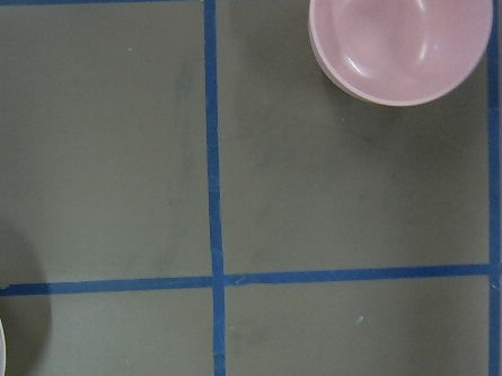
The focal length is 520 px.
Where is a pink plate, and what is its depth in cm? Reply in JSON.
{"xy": [399, 24], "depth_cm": 43.7}
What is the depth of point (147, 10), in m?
0.442
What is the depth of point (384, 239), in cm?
45.7
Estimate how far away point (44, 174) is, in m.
0.451
